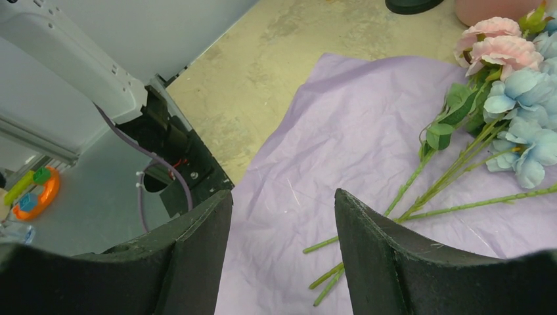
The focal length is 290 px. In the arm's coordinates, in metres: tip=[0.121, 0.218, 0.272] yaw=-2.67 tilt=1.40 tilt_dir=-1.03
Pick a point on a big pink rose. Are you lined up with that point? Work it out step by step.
Big pink rose: pixel (509, 52)
Going straight down, the gripper lands at: (365, 287)
Offset right in the picture ≈ 0.214 m
Offset up in the picture ≈ 0.220 m
Picture right, in the arm's axes = (cos(yaw), sin(yaw)) = (cos(-2.67), sin(-2.67)) = (-0.891, -0.454)
Picture up, in the arm's axes = (-sin(yaw), cos(yaw)) = (0.454, -0.891)
Move = offset right · picture right + offset up · picture up = 0.214 · (-0.891, -0.454) + 0.220 · (0.454, -0.891) = (-0.091, -0.293) m
Goal = tip + move = (0.121, 0.218) + (-0.091, -0.293) = (0.030, -0.075) m
Length of the move = √((-0.091)² + (-0.293)²) = 0.307 m
Lined up (within 0.02 m)? 0.307 ≥ 0.02, so no
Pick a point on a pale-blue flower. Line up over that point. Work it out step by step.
Pale-blue flower: pixel (529, 141)
Going straight down, the gripper lands at: (365, 287)
Offset right in the picture ≈ 0.207 m
Offset up in the picture ≈ 0.128 m
Picture right, in the arm's axes = (cos(yaw), sin(yaw)) = (cos(-2.67), sin(-2.67)) = (-0.891, -0.454)
Picture up, in the arm's axes = (-sin(yaw), cos(yaw)) = (0.454, -0.891)
Move = offset right · picture right + offset up · picture up = 0.207 · (-0.891, -0.454) + 0.128 · (0.454, -0.891) = (-0.126, -0.208) m
Goal = tip + move = (0.121, 0.218) + (-0.126, -0.208) = (-0.005, 0.010) m
Length of the move = √((-0.126)² + (-0.208)²) = 0.243 m
Lined up already (within 0.02 m)? 0.243 ≥ 0.02, so no
